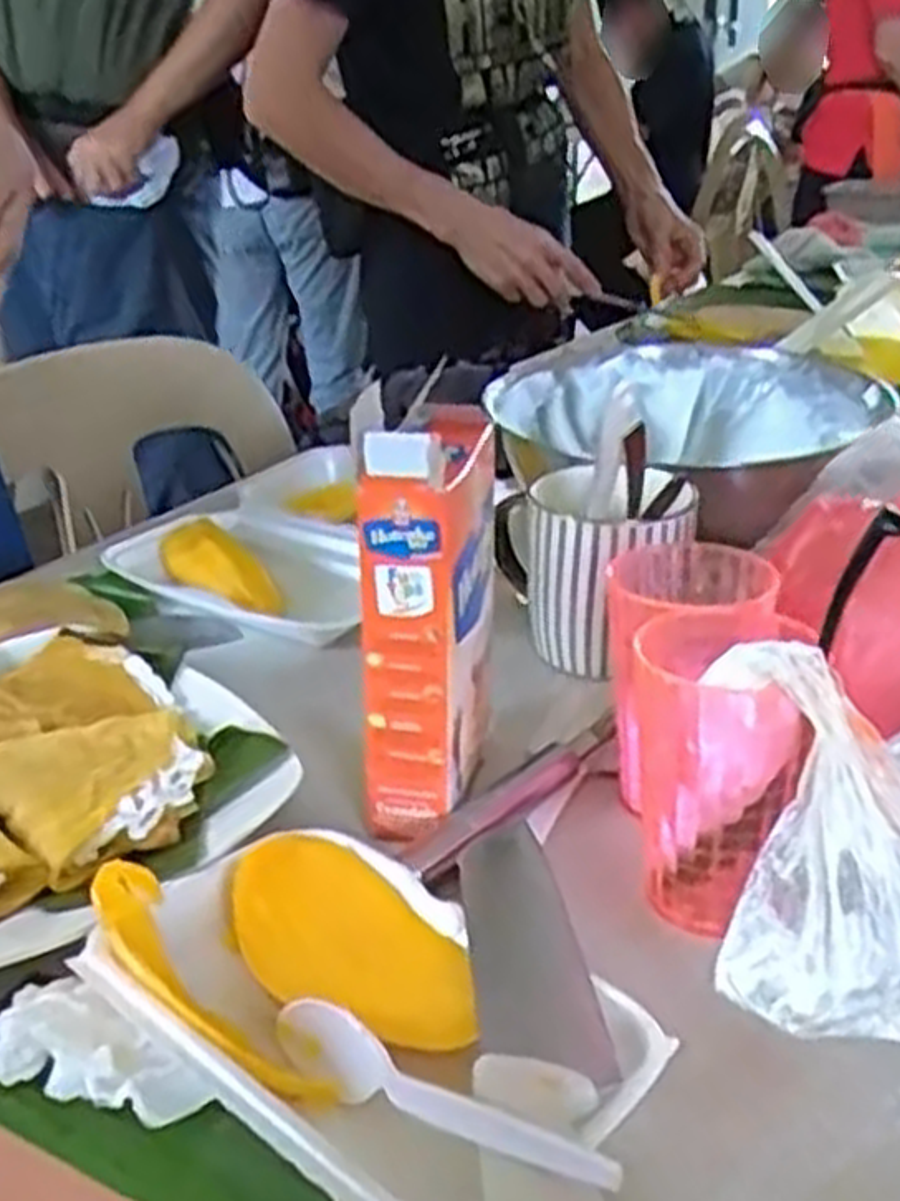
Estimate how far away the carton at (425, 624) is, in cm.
51.9
